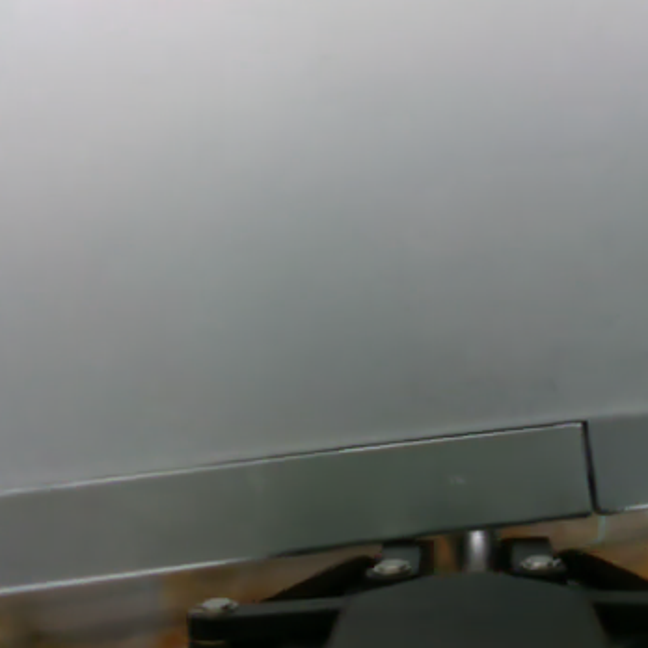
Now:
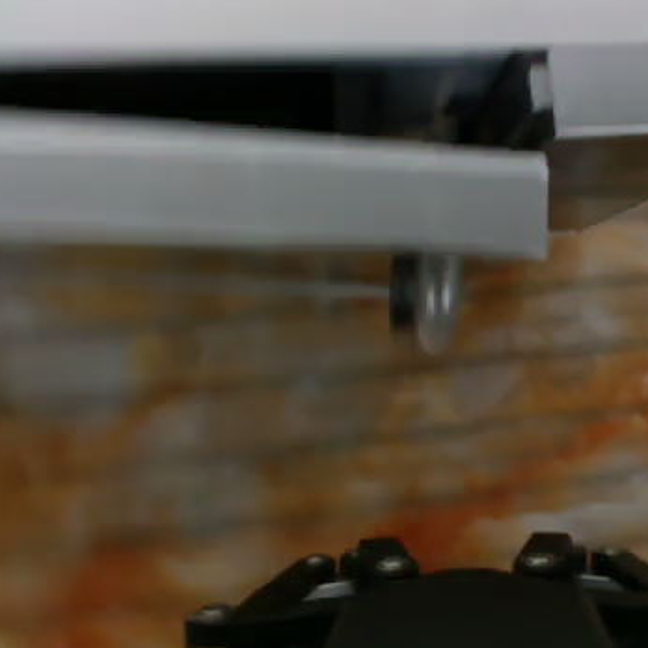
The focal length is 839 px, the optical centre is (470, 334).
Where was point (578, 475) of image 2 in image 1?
out of view
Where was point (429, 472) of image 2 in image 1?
out of view
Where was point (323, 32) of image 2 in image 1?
[335, 435]
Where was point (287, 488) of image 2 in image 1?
out of view
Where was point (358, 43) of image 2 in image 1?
[375, 443]
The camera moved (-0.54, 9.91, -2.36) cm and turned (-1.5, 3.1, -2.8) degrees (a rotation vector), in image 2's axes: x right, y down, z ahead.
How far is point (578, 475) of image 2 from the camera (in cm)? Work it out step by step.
Same point in image 1: out of view, so can't triangulate
Depth ≈ 51.9 cm
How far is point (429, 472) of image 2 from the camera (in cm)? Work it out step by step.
Same point in image 1: out of view, so can't triangulate
Depth ≈ 50.4 cm
